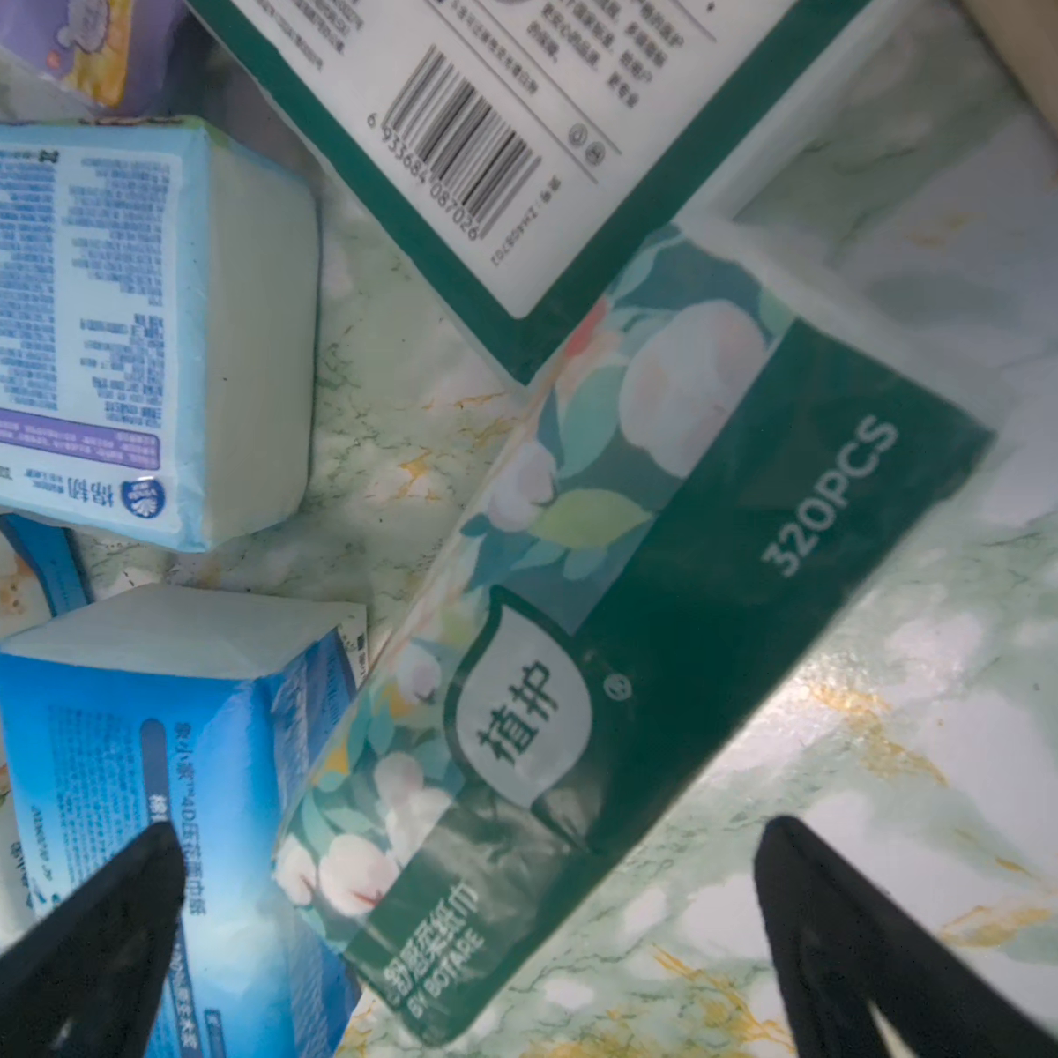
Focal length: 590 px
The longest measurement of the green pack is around 137 millimeters.
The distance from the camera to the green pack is 87 millimeters.
